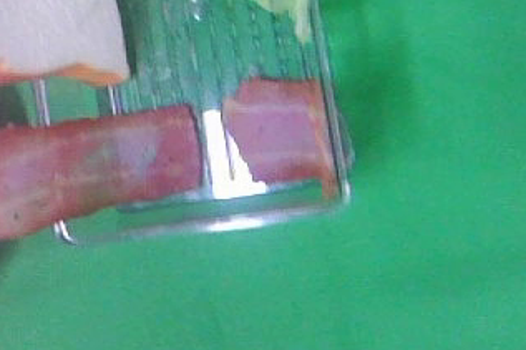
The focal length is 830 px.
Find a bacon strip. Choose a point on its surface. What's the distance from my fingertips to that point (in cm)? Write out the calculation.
Where the fingertips would meet: at (289, 301), depth ~ 12.0 cm
Bacon strip: at (40, 175), depth ~ 35.5 cm
Forward = object depth - fingertip depth = 35.5 - 12.0 = 23.5 cm
Right of the fingertips ~ -10.6 cm
Down from the fingertips ~ 0.7 cm
Distance = sqrt(forward**2 + right**2 + down**2) = sqrt(23.5**2 + (-10.6)**2 + 0.7**2) = 25.8 cm
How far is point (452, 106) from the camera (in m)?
0.38
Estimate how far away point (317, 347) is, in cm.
39.4
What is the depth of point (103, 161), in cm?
39.6
